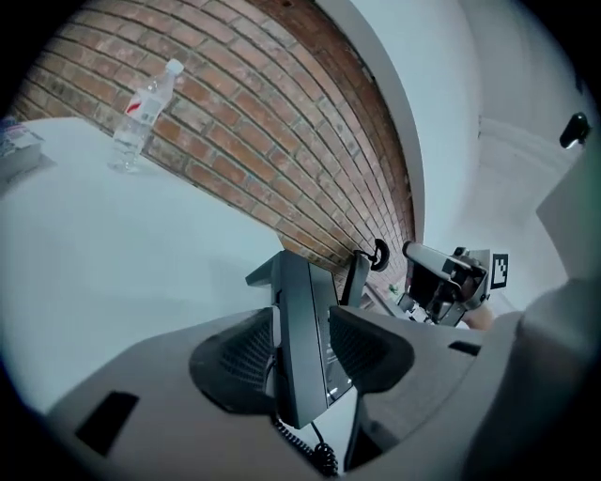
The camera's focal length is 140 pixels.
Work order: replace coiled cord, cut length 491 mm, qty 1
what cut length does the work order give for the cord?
The work order gives a cut length of 491 mm.
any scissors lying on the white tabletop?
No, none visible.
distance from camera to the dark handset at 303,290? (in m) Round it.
It's roughly 0.17 m from the lens.
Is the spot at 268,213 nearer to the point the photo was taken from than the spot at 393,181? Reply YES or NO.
YES
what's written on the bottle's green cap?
The bottle's cap is white, not green, and no writing can be made out on it.
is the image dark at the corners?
Yes, the wide-angle lens leaves the corners black.
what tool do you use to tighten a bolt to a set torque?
A torque wrench
